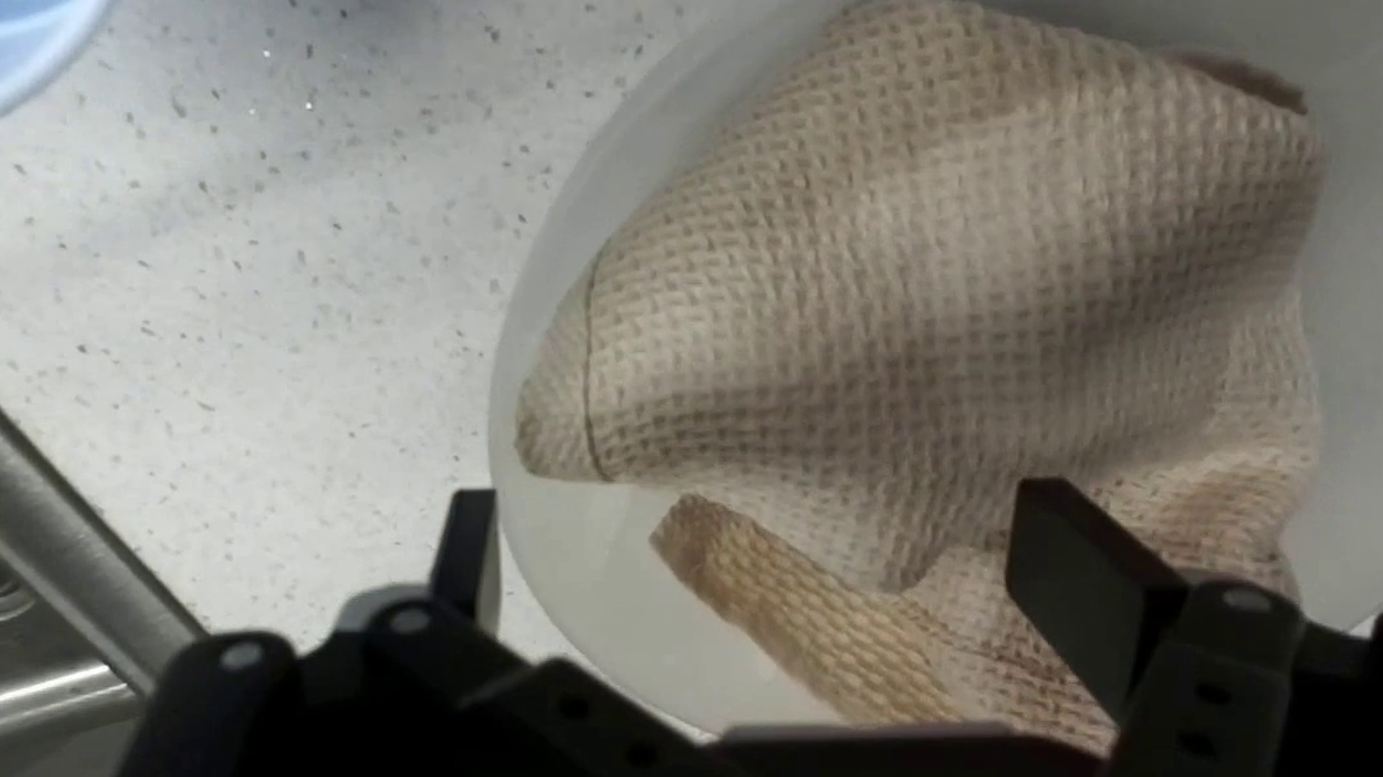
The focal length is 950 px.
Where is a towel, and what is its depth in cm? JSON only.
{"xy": [947, 269], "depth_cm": 18.6}
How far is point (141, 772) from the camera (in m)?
0.09
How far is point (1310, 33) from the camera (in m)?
0.22
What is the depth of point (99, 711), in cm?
53.3
